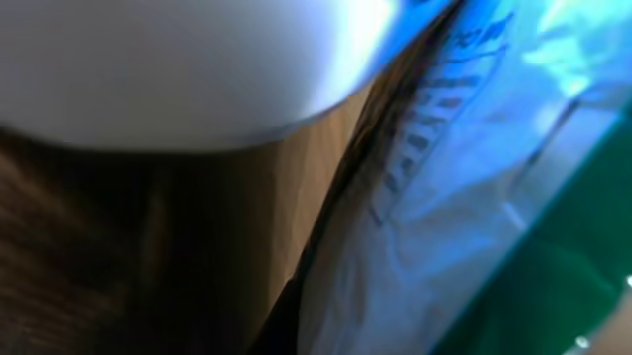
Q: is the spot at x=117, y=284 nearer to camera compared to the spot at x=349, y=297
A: no
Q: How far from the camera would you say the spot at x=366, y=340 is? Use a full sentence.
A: The spot at x=366, y=340 is at a depth of 0.053 metres.
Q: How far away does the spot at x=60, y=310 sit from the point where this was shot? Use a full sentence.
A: By my estimate, the spot at x=60, y=310 is 0.076 metres from the camera.
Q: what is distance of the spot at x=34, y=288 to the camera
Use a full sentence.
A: Relative to the camera, the spot at x=34, y=288 sits at a depth of 0.071 metres.
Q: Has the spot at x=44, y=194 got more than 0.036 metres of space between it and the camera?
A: yes
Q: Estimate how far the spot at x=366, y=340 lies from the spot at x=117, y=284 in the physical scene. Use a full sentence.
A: A straight line from the spot at x=117, y=284 to the spot at x=366, y=340 would be 0.073 metres long.
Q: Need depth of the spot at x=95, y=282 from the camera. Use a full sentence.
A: The estimated depth of the spot at x=95, y=282 from the camera is 0.083 metres.
